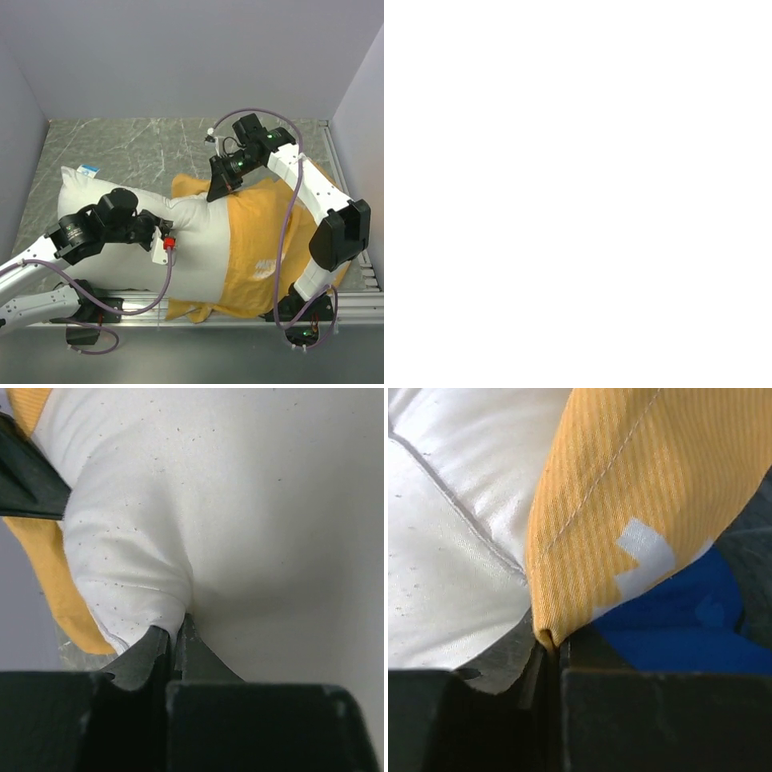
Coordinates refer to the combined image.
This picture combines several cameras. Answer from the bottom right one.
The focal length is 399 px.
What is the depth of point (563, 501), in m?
0.107
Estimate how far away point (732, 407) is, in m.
0.124
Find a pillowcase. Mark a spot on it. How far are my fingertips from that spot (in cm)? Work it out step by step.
Where the fingertips would meet: pixel (561, 598), depth ~ 14.9 cm
Pillowcase: pixel (669, 441), depth ~ 11.2 cm
Ahead = object depth - fingertip depth = 11.2 - 14.9 = -3.7 cm
Right of the fingertips ~ 3.2 cm
Down from the fingertips ~ -4.9 cm
Straight-line distance = sqrt(ahead**2 + right**2 + down**2) = sqrt((-3.7)**2 + 3.2**2 + (-4.9)**2) = 6.9 cm
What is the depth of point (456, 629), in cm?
15.5
